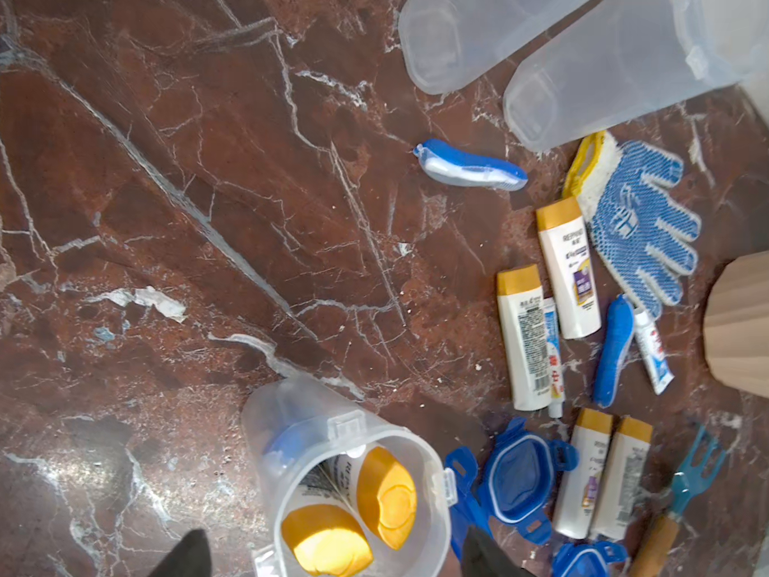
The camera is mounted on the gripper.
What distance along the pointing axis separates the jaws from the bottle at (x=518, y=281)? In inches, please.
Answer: 9.6in ahead.
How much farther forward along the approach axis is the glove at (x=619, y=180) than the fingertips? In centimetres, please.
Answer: The glove at (x=619, y=180): 33.9cm.
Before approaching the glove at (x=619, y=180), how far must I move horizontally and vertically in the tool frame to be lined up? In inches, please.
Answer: It's 11.3in right and 1.8in up.
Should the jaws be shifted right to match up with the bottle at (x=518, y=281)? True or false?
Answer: true
